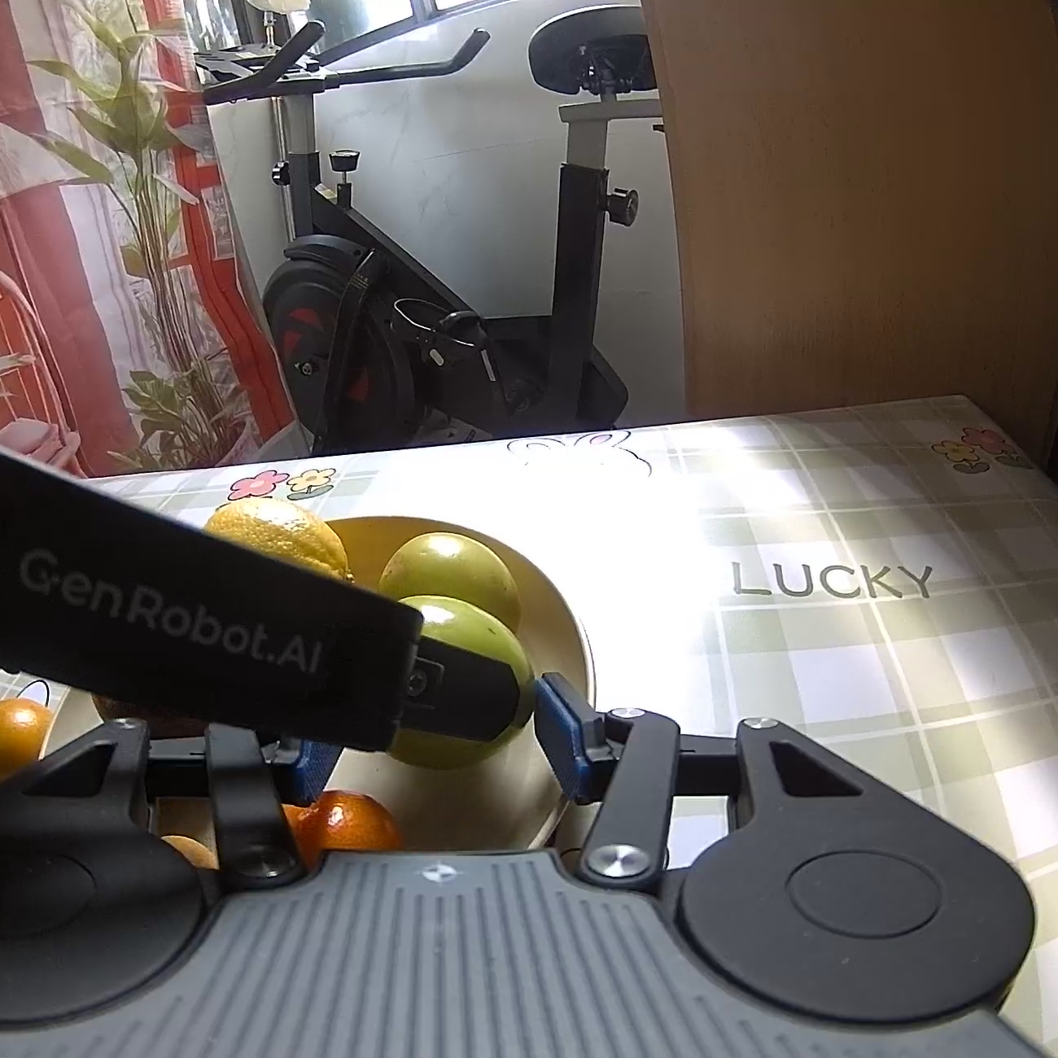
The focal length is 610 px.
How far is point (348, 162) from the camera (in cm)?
90.3
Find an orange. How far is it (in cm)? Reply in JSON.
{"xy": [6, 736], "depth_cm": 17.1}
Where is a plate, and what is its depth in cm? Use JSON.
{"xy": [500, 802], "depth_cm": 15.7}
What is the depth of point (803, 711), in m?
0.16
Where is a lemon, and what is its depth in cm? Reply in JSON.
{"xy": [273, 526], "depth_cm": 21.3}
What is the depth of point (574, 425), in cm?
93.7
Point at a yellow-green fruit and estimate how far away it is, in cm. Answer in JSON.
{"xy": [436, 563], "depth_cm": 18.8}
